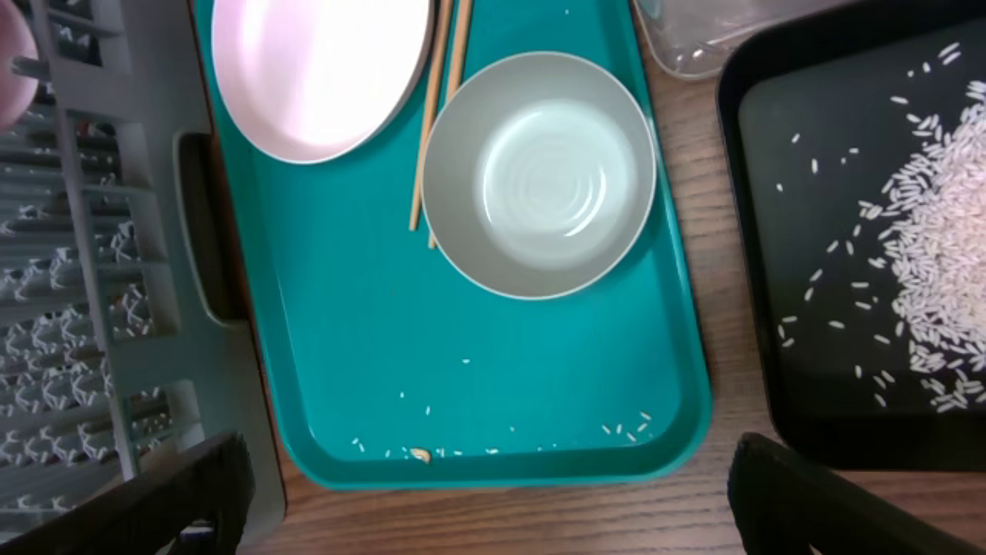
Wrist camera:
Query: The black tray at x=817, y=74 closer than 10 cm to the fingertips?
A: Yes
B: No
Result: B: No
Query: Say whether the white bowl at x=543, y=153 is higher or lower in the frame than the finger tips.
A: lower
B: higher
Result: B: higher
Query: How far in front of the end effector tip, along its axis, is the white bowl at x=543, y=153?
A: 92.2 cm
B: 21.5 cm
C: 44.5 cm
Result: B: 21.5 cm
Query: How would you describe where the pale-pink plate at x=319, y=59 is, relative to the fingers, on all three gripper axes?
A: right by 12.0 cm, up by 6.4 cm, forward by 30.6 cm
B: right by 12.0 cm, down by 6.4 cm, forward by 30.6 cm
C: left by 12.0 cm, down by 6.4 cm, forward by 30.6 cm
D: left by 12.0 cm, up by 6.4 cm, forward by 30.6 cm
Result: D: left by 12.0 cm, up by 6.4 cm, forward by 30.6 cm
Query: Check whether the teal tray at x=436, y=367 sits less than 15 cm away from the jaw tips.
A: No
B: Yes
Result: A: No
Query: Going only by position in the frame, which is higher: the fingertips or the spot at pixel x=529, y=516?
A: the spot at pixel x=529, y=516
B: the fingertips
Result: B: the fingertips
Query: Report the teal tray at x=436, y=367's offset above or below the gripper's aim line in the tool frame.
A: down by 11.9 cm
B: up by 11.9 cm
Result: A: down by 11.9 cm
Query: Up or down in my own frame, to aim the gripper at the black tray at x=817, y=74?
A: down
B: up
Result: B: up
